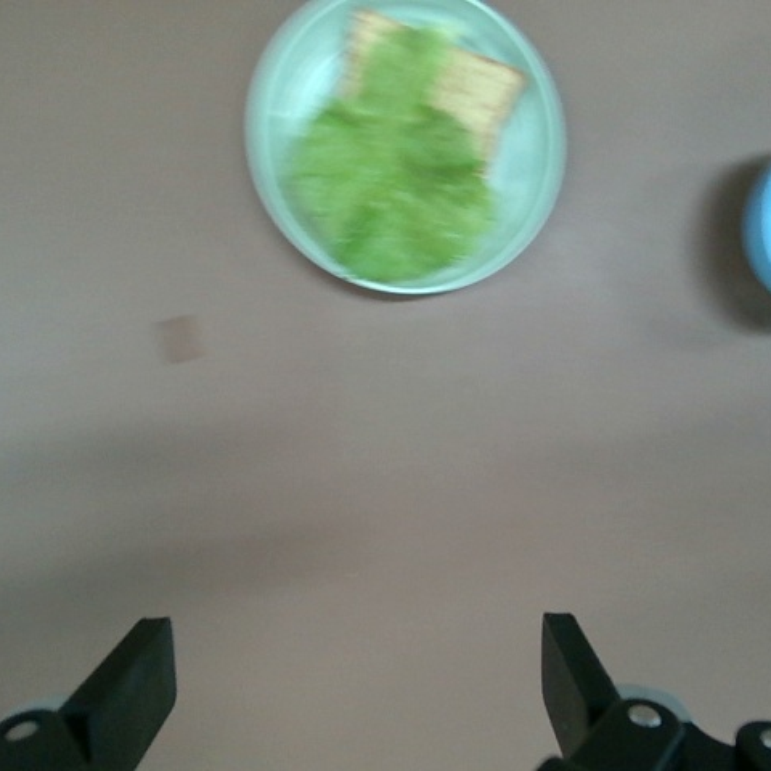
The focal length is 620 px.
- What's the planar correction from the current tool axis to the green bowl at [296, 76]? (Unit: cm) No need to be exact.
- Left 6 cm, up 24 cm
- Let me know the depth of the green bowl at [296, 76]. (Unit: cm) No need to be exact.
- 39 cm
